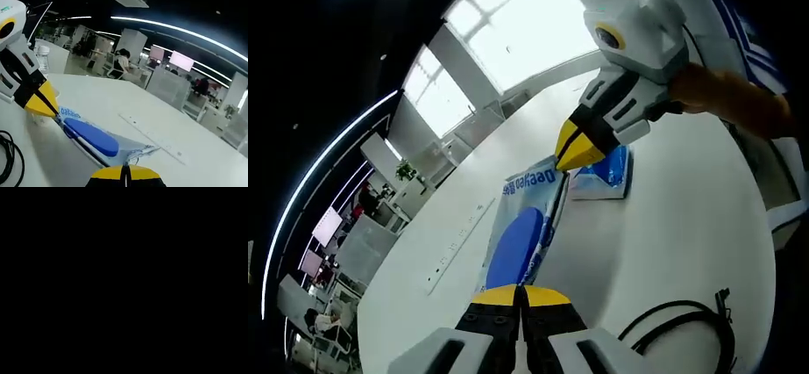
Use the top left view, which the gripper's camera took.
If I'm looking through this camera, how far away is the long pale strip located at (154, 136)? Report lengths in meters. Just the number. 0.43
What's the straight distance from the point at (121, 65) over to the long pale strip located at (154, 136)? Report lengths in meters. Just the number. 2.93
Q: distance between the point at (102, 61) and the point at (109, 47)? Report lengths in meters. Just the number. 1.00
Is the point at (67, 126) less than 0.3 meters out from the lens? Yes.
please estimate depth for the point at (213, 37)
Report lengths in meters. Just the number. 2.88
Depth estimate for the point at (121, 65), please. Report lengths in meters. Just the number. 3.23
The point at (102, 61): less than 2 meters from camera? No.
